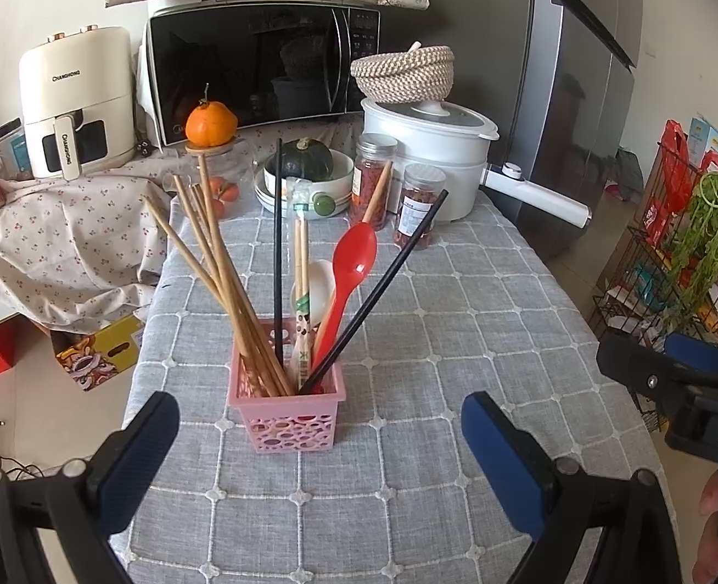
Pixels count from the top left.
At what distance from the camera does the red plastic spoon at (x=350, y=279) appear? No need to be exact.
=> 0.22 m.
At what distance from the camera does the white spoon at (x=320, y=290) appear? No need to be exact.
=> 0.24 m.
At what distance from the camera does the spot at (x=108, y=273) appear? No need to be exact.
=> 0.53 m.
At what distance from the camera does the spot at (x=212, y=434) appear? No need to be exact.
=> 0.27 m.
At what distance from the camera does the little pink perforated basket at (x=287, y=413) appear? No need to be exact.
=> 0.22 m.
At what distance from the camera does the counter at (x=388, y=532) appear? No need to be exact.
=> 0.22 m.
